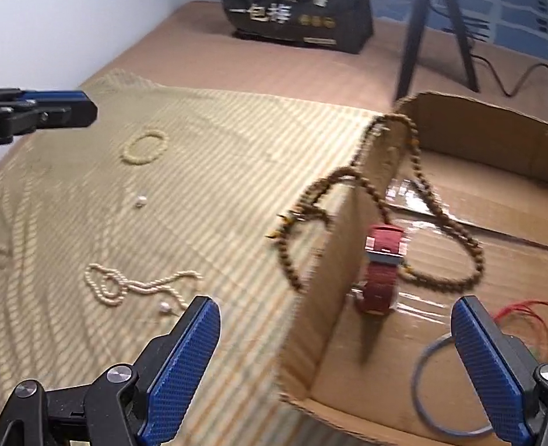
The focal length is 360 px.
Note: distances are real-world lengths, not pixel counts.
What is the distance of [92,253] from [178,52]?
1.259 ft

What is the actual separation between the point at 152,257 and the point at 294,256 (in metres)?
0.126

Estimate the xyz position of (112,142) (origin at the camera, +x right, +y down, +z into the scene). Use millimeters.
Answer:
(-210, -98, 419)

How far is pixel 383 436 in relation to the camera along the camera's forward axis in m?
0.165

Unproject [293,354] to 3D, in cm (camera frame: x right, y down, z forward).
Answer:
(0.9, 6.9, 18.1)

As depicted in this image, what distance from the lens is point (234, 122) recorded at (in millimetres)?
392

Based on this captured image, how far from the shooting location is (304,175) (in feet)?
1.066

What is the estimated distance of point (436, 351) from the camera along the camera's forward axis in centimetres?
20.3

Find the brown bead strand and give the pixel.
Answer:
(415, 161)

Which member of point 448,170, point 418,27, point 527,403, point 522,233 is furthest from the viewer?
point 418,27

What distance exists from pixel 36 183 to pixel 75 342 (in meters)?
0.260

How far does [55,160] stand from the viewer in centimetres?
43.1

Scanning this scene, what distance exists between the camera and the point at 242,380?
226 millimetres

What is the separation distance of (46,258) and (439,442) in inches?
15.25

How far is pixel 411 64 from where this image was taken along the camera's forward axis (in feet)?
1.109

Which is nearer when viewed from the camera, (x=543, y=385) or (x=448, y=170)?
(x=543, y=385)

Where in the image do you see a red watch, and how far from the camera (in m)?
(380, 278), 0.190 m

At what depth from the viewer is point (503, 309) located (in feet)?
0.680

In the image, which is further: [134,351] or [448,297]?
[134,351]
